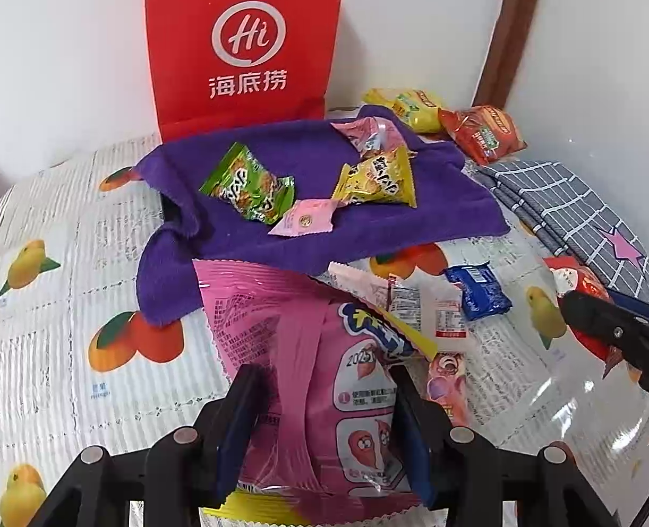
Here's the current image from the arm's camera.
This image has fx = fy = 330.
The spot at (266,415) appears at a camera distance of 97 millimeters.
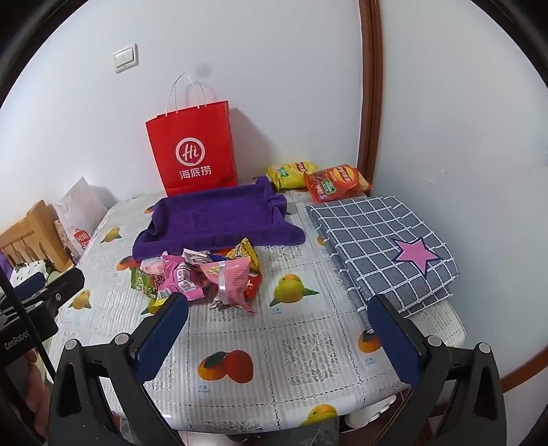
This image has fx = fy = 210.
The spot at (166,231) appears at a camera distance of 492 millimeters.
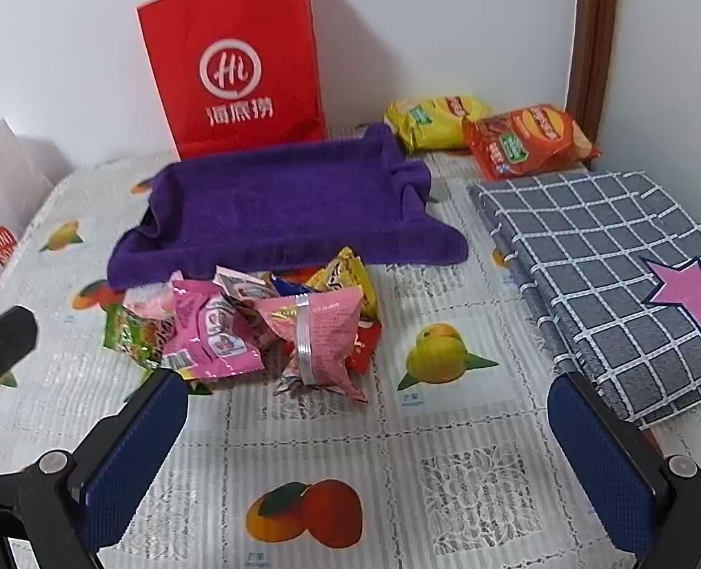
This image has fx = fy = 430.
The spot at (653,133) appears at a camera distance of 512 millimeters.
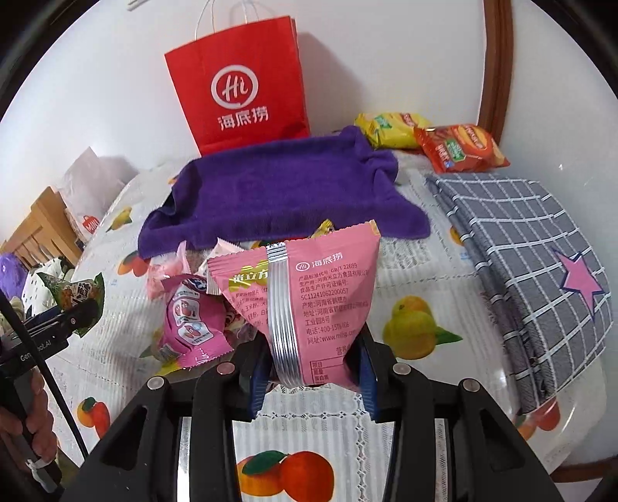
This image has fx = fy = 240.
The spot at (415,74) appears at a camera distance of 375 millimeters.
